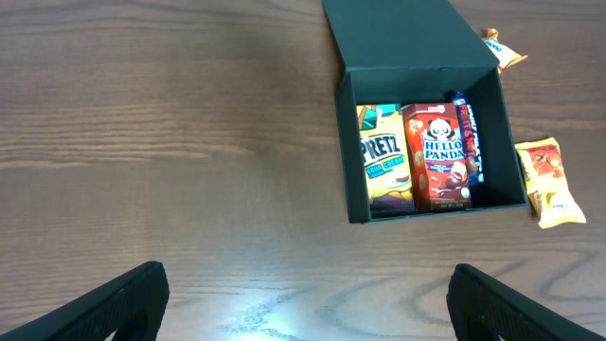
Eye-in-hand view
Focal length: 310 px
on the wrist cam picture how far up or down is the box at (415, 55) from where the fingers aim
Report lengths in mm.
32 up
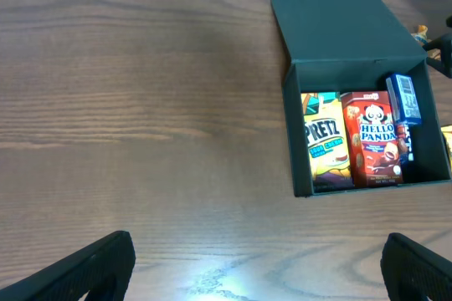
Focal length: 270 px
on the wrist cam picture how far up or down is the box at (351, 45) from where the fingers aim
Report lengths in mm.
36 up
